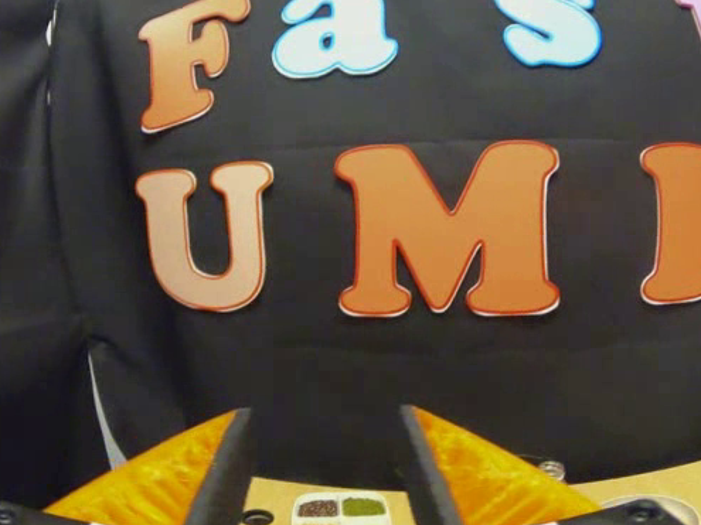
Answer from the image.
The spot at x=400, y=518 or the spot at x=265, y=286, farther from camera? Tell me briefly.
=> Looks like the spot at x=265, y=286.
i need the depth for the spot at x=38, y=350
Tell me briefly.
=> It's about 833 millimeters away.
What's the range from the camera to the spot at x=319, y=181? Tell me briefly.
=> The depth is 791 millimeters.
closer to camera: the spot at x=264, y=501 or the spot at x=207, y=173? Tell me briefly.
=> It's the spot at x=264, y=501.
